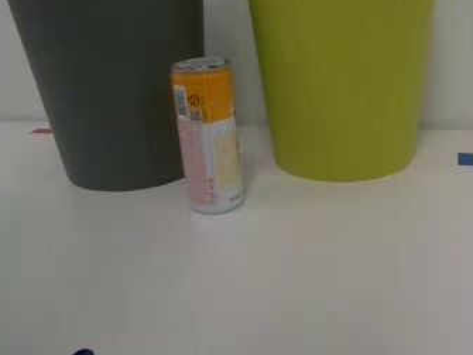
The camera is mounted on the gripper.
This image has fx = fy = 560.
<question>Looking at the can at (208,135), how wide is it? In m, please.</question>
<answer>0.049 meters</answer>
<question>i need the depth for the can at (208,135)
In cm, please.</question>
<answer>47.8 centimeters</answer>
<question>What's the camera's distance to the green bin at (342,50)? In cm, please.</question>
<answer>50.4 centimeters</answer>
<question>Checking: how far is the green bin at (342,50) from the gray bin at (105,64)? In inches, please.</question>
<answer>8.6 inches</answer>
